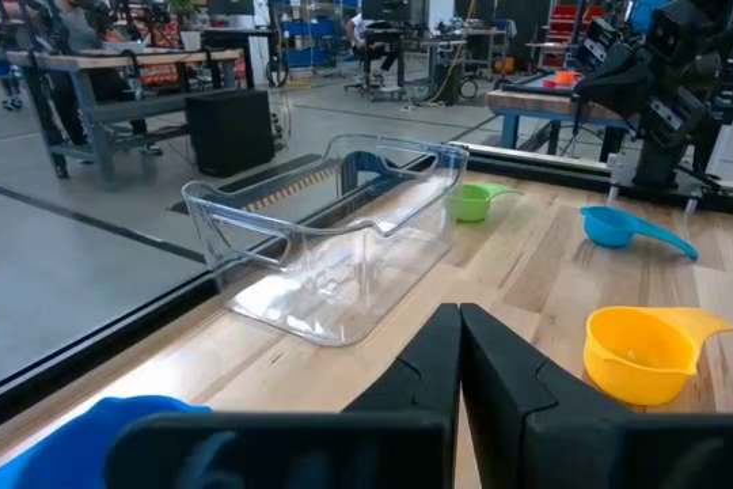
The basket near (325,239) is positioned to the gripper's left.
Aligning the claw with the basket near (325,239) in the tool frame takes 8.0cm left and 4.5cm down.
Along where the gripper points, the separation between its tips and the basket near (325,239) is 19.9cm.
